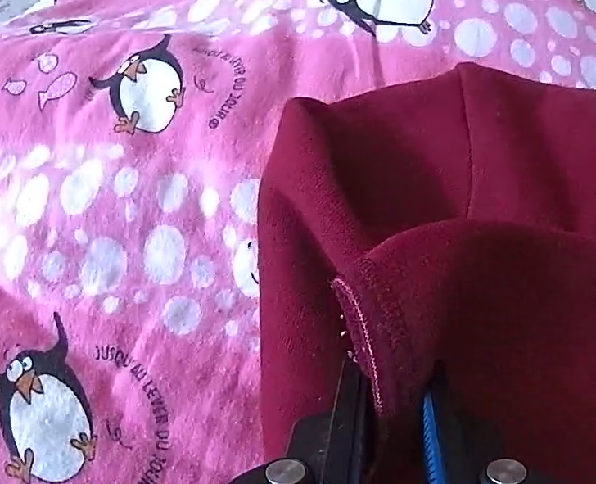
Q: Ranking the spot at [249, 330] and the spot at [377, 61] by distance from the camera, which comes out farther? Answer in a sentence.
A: That's the spot at [377, 61].
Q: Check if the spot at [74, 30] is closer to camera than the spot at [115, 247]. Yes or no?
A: no
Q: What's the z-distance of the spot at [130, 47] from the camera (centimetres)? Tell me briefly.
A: Somewhere near 21.0 cm.
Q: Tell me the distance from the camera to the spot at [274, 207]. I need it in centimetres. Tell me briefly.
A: About 14.4 cm.
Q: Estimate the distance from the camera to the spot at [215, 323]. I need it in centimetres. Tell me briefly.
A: Maybe 16.8 cm.
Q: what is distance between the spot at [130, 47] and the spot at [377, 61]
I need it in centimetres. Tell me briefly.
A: Somewhere around 11.1 cm.
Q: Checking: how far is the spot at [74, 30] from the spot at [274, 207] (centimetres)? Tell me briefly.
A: About 19.5 cm.
